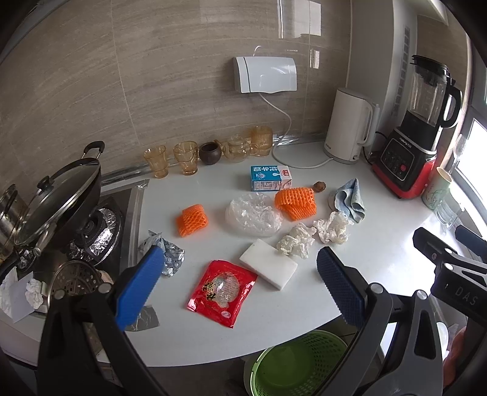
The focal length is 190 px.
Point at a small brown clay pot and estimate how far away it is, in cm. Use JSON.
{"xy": [210, 151], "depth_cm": 56.1}
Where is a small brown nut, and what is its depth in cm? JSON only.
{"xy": [318, 186], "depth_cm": 48.3}
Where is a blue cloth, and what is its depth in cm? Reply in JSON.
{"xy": [345, 199], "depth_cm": 43.3}
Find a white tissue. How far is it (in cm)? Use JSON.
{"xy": [332, 230], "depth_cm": 38.6}
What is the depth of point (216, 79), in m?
0.471
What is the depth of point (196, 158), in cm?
55.4
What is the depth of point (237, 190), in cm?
51.3
